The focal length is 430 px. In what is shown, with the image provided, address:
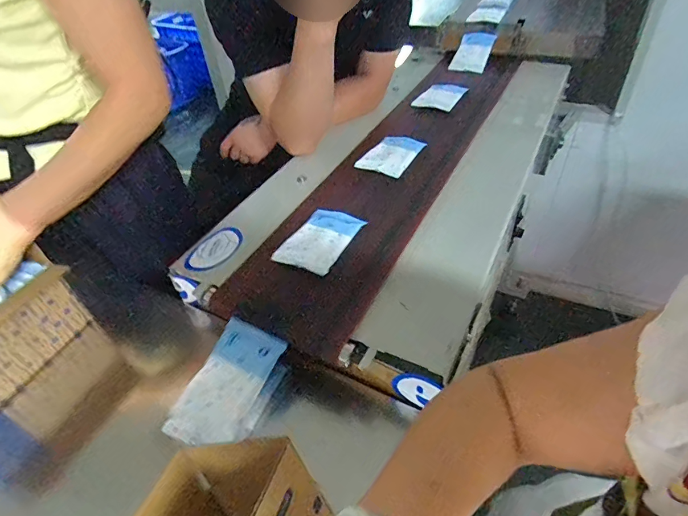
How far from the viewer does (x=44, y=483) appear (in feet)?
2.028

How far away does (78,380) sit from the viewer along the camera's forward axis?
25.92 inches

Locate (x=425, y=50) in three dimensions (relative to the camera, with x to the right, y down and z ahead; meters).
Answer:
(0.211, -0.535, 1.098)

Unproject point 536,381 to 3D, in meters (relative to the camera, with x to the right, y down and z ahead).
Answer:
(0.143, 0.092, 0.315)

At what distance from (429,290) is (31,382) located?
0.567 meters

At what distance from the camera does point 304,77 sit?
686mm

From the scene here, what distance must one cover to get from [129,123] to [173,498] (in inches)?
17.25

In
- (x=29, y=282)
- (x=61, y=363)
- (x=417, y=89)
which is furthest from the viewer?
(x=417, y=89)

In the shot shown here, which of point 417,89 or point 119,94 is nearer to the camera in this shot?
point 119,94

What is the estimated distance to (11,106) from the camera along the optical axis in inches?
20.89

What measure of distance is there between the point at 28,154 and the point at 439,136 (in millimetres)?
813

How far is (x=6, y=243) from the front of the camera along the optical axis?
19.75 inches

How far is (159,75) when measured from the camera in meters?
0.531

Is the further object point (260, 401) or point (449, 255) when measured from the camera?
point (449, 255)

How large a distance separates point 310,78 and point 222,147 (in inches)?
11.59

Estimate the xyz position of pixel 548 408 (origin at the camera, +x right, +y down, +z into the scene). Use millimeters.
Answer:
(144, 106, 300)

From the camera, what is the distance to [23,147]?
567 mm

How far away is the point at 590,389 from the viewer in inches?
10.97

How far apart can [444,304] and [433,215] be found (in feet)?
2.333

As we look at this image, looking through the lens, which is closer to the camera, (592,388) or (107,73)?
(592,388)

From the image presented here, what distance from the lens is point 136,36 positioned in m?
0.490

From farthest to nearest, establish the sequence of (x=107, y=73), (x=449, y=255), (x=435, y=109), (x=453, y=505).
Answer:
(x=449, y=255) > (x=435, y=109) > (x=107, y=73) > (x=453, y=505)

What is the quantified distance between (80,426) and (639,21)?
1.108 metres
